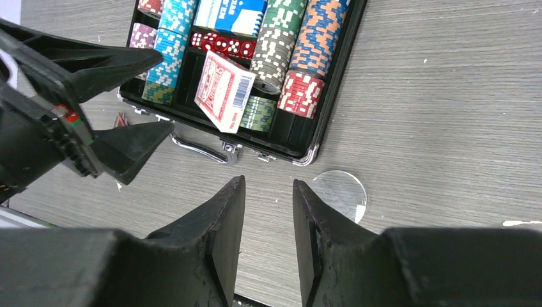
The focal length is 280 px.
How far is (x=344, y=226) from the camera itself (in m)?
0.083

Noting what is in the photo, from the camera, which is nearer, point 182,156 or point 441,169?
point 441,169

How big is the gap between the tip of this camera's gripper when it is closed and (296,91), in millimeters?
142

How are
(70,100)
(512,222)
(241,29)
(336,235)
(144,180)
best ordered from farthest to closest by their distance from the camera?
(144,180), (241,29), (512,222), (70,100), (336,235)

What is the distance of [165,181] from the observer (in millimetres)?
397

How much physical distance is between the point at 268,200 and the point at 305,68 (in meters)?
0.157

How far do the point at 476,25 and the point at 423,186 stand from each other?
0.154 meters

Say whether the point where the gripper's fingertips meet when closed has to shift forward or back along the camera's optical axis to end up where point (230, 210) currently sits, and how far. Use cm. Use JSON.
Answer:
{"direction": "back", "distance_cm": 4.9}

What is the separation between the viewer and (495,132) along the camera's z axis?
0.243 meters

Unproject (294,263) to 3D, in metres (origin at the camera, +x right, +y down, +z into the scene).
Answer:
(0.025, 0.126, 0.318)

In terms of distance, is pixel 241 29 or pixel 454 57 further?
pixel 241 29

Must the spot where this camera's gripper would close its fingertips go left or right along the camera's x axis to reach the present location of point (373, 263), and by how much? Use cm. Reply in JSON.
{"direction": "right", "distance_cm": 1.8}

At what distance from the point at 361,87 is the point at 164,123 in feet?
0.714

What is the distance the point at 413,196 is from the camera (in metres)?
0.269

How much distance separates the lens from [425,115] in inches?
10.42

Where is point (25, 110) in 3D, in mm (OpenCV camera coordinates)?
(-176, -31, 195)

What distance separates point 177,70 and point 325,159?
0.215 metres

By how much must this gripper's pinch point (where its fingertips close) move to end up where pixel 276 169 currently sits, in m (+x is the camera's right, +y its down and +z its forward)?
(0.008, 0.001, 0.178)

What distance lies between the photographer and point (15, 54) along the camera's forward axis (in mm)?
183

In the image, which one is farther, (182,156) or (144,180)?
(144,180)

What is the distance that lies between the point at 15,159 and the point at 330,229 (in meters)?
0.232

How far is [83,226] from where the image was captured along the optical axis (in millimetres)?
473

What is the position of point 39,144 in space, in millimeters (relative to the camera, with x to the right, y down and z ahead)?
(-175, -7, 206)

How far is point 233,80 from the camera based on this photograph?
269 millimetres

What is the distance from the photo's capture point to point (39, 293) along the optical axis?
0.096ft

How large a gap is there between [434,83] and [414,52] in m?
0.036

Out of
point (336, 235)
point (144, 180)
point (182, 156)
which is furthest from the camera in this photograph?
point (144, 180)
